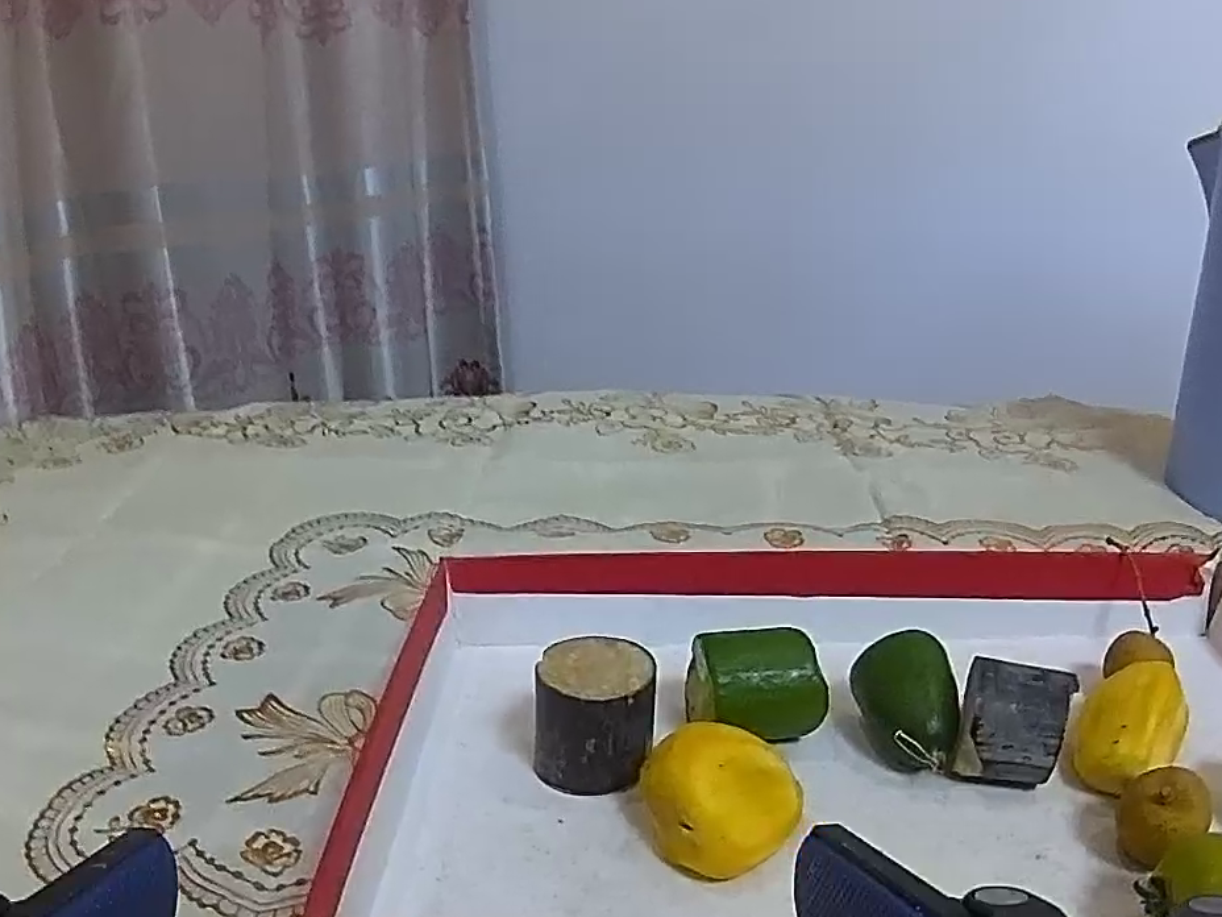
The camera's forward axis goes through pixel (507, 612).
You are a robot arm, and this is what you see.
Operator: Please provide the camera-relative position of the dark cut cylinder as an (x, y, z) triple in centimeters, using the convention x right, y down, z forward.
Robot: (2.8, 3.1, 26.8)
